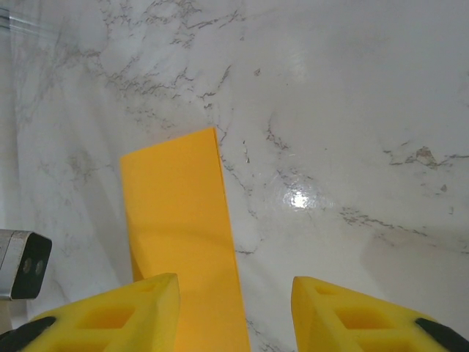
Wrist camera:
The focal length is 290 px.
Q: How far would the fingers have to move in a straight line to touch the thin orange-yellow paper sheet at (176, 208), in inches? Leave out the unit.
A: 4.4
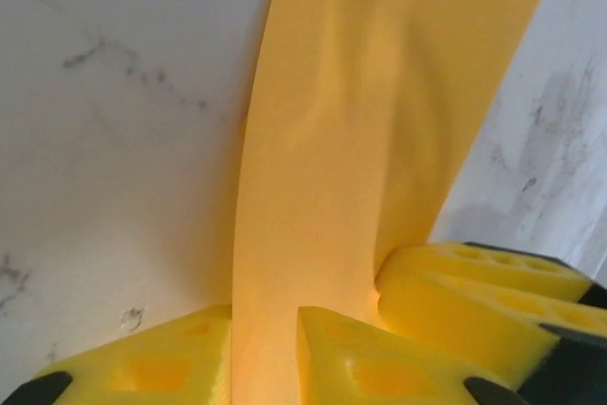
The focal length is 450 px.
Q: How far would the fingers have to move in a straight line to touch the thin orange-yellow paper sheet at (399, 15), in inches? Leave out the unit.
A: 2.9
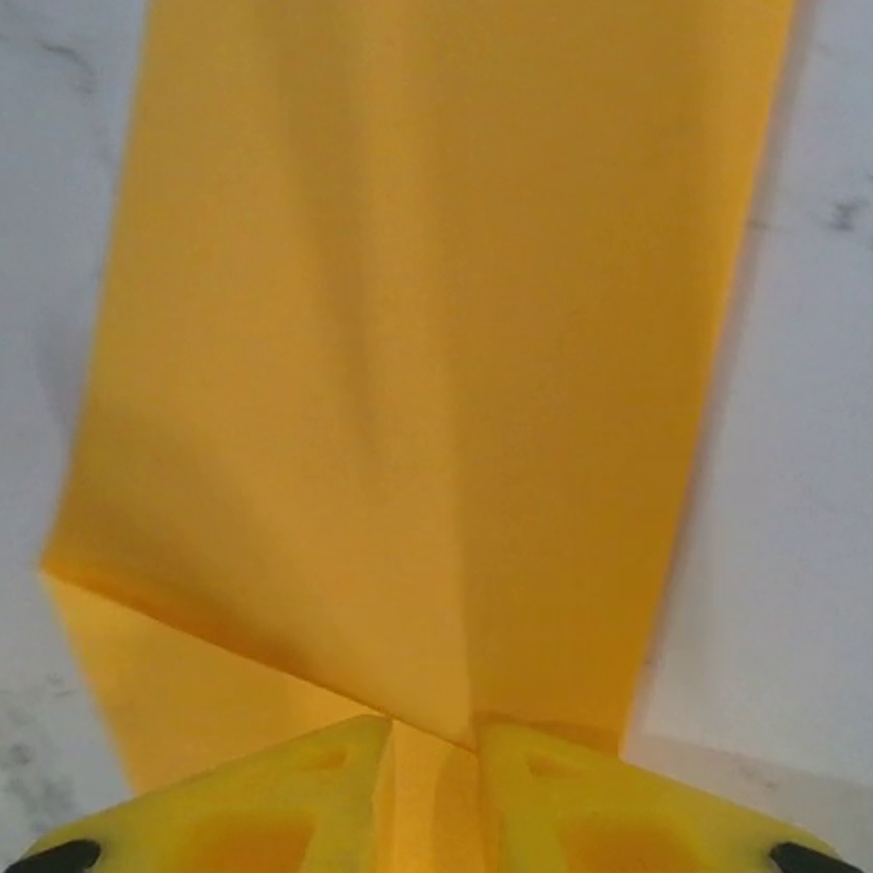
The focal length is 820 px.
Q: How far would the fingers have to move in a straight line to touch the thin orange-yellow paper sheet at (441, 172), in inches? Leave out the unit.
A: 2.8
